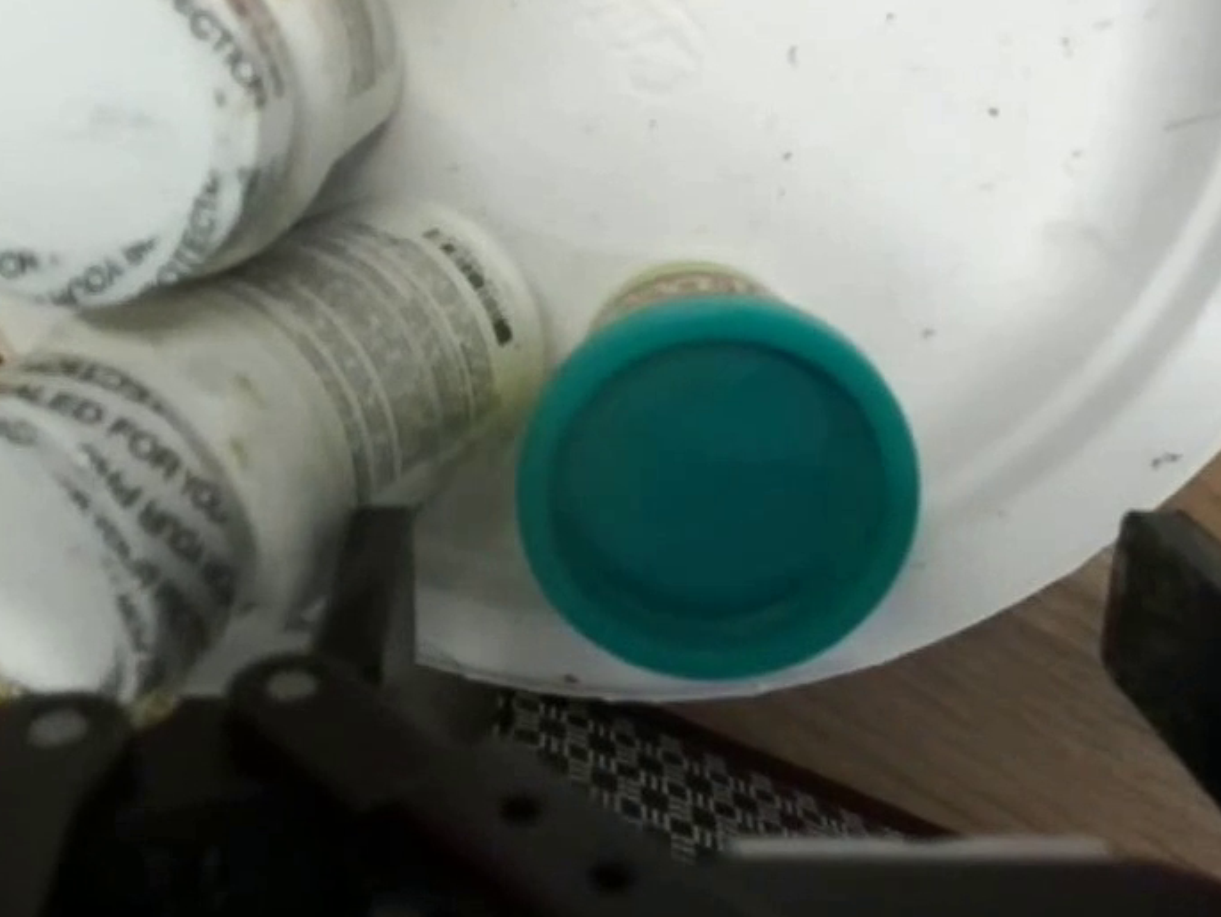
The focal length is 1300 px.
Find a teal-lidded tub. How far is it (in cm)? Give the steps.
Position in the image: (719, 492)
Opposite edges: (517, 487), (919, 487)
Apparent size = 919 - 517 = 402 px
Physical size ≈ 5.1 cm
Depth = focal length · physical size / apparent size = 1300 · 5.1 / 402 = 16.5 cm
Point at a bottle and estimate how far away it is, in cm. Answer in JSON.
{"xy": [230, 438], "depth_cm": 13.4}
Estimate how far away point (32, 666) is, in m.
0.132
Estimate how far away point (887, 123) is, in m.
0.202
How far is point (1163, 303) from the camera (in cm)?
19.2
